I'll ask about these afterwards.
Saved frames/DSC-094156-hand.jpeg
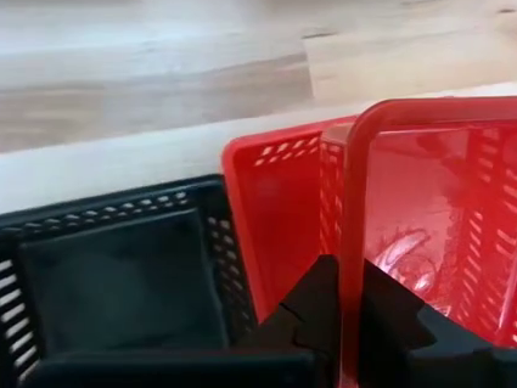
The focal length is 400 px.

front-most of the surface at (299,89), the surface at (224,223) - the surface at (224,223)
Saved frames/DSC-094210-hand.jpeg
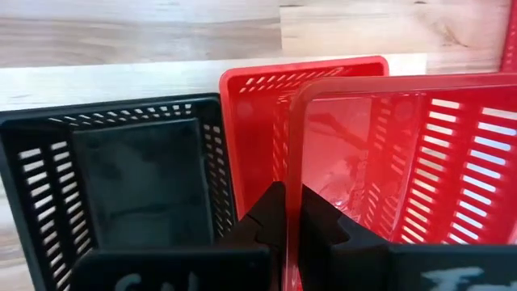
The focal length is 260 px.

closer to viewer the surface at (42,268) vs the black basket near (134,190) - the surface at (42,268)
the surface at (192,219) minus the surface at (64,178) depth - 4.2 cm
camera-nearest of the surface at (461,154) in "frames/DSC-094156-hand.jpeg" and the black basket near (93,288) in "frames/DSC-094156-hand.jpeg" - the surface at (461,154) in "frames/DSC-094156-hand.jpeg"
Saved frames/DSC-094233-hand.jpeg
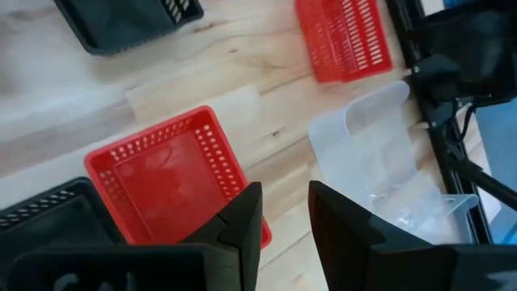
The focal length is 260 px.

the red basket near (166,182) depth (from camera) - 27.8 cm
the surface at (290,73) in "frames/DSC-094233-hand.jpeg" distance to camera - 36.9 cm
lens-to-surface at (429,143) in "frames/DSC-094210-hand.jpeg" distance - 15.1 cm
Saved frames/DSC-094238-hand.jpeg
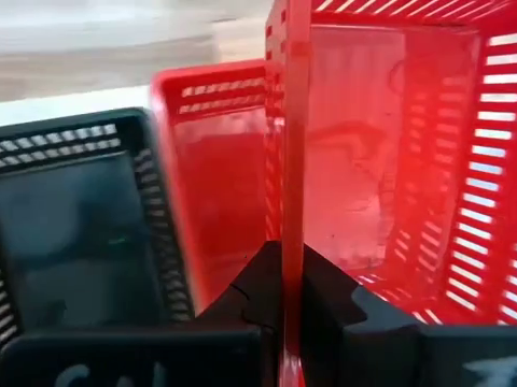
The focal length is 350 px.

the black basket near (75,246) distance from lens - 21.3 cm
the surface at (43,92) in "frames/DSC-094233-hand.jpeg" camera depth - 24.1 cm
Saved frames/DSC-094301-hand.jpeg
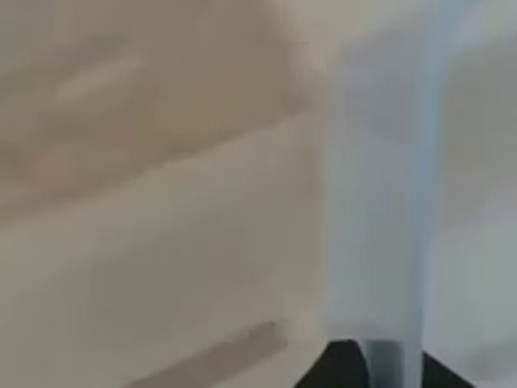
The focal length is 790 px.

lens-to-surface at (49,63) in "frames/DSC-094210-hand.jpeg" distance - 16.9 cm
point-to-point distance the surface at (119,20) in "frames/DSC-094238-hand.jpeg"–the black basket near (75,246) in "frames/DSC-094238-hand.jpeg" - 14.8 cm
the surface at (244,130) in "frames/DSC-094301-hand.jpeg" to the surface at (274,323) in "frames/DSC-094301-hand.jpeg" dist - 4.7 cm
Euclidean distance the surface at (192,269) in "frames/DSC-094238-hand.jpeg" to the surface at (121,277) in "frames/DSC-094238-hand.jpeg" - 7.6 cm
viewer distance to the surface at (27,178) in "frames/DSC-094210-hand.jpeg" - 13.3 cm
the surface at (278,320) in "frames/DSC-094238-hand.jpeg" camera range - 6.4 cm
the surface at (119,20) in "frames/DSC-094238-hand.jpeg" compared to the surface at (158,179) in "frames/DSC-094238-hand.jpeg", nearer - the surface at (158,179) in "frames/DSC-094238-hand.jpeg"
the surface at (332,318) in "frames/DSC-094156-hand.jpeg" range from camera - 6.9 cm
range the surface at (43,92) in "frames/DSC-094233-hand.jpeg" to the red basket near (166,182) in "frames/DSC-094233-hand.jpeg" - 13.9 cm
